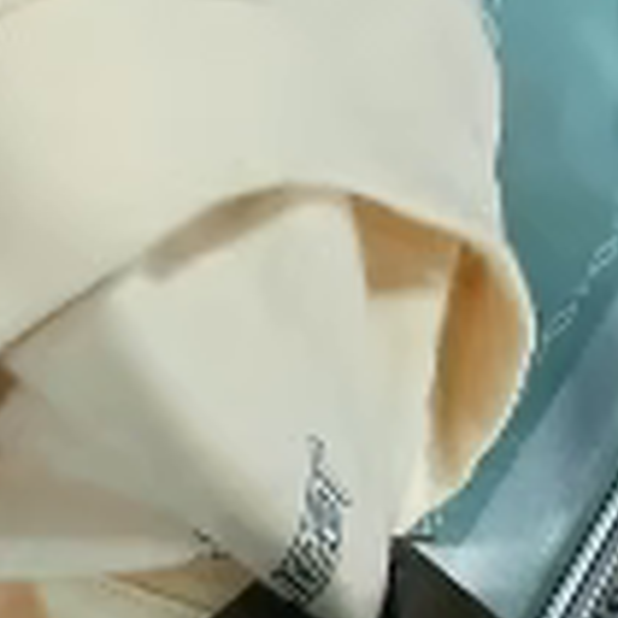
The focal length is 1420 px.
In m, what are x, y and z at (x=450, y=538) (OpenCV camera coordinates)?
(0.042, 0.069, 0.421)

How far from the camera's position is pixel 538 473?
1.499 feet

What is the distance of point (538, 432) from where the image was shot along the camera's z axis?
45.4 cm

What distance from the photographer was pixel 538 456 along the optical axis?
1.495 ft

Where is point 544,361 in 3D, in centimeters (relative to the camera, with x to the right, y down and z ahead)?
(7.6, 1.7, 45.3)

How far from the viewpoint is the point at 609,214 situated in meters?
0.477

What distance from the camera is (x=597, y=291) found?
475 mm

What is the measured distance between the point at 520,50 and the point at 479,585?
0.542 feet

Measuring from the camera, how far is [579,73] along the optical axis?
45.3 cm

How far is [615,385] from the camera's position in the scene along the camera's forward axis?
1.611ft

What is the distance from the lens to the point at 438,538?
0.417 meters

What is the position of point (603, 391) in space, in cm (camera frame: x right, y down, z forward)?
(10.2, 2.8, 48.5)

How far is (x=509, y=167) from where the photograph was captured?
0.428 meters
